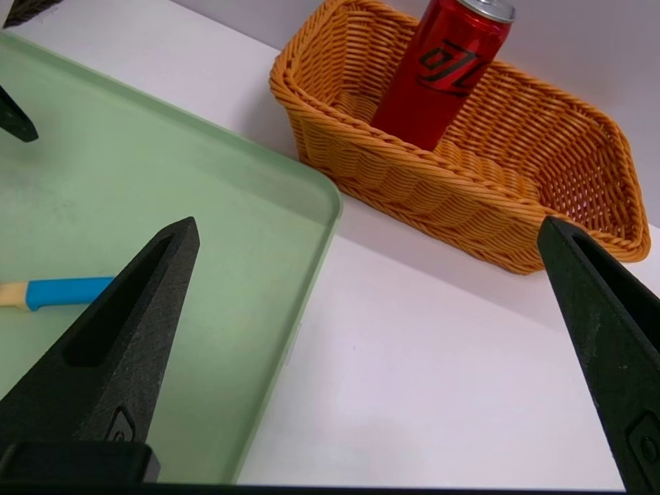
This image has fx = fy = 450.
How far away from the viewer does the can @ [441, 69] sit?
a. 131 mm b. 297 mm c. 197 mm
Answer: b
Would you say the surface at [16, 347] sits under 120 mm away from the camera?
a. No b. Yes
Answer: a
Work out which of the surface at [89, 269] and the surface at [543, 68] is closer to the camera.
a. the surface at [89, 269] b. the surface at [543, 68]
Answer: a
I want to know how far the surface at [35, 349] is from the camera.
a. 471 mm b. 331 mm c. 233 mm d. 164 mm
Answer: c
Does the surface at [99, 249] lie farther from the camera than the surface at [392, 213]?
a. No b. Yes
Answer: a
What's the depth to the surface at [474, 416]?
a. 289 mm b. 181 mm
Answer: a
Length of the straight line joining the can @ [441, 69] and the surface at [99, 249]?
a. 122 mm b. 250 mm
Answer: b
